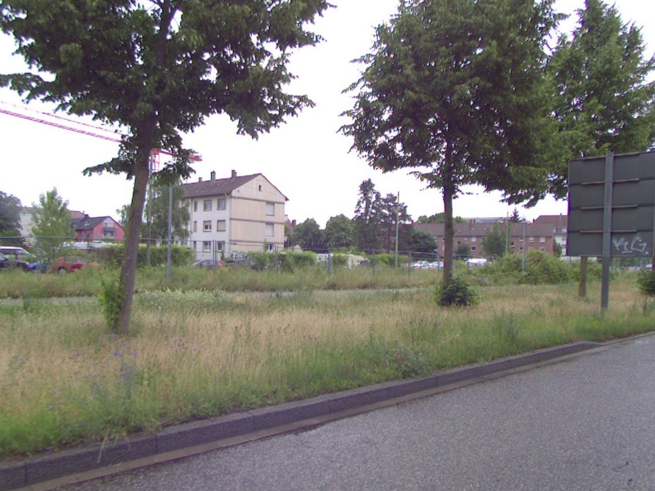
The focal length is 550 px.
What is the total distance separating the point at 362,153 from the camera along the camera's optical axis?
1492 cm

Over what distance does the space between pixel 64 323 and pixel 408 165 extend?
9.81 meters

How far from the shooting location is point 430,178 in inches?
639

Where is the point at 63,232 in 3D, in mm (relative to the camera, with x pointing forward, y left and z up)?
(33489, 16765, 843)

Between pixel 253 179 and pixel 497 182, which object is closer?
pixel 497 182

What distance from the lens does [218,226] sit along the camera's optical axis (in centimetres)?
7313

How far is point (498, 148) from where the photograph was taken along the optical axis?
16824 millimetres

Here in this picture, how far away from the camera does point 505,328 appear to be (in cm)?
995

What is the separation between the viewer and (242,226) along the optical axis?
239ft

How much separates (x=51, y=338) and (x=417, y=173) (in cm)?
1349

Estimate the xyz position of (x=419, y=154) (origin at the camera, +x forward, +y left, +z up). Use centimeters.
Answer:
(1484, -236, 228)

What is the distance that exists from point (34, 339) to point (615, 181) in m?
16.7

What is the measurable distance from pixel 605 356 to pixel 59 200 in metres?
33.0

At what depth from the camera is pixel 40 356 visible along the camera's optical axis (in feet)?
20.9

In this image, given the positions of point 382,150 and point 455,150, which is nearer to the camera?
point 382,150

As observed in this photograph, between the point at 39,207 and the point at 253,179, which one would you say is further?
the point at 253,179

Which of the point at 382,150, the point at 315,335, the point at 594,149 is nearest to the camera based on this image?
the point at 315,335

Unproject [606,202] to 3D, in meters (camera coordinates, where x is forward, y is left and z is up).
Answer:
(18.05, -8.49, 1.26)

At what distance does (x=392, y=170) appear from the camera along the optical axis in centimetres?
1504

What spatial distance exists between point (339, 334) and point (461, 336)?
2.18m

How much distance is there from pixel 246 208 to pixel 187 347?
67.5 metres

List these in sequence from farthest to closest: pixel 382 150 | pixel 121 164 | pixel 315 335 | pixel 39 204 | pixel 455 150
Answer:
1. pixel 39 204
2. pixel 455 150
3. pixel 382 150
4. pixel 121 164
5. pixel 315 335

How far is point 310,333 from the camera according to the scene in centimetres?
797
